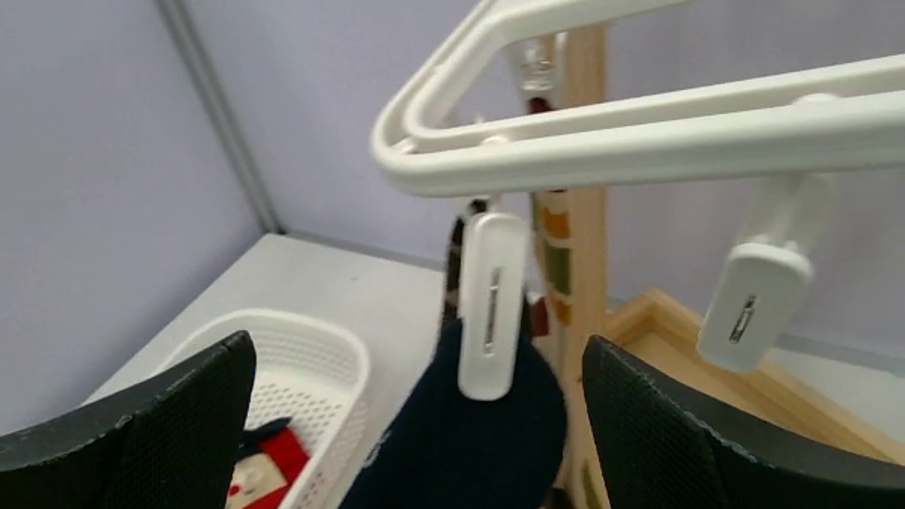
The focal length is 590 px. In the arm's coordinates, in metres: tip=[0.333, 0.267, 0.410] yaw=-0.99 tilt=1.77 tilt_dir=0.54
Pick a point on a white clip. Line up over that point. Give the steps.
White clip: at (496, 236)
Going straight down, the gripper lands at: (426, 386)
Gap right in the picture: about 0.024 m
Gap up in the picture: about 0.013 m
Picture right, in the arm's axes = (cos(yaw), sin(yaw)) = (cos(-0.99), sin(-0.99)) = (0.549, -0.836)
Picture up, in the arm's axes = (-sin(yaw), cos(yaw)) = (0.836, 0.549)
Move = gap right * picture right + gap up * picture up = 0.024 * (0.549, -0.836) + 0.013 * (0.836, 0.549) = (0.024, -0.013) m
Target = tip + move = (0.333, 0.267) + (0.024, -0.013) = (0.357, 0.254) m
Length of the move = sqrt(0.024^2 + (-0.013)^2) = 0.027 m
Lined up already (within 0.02 m)? 0.027 >= 0.02, so no
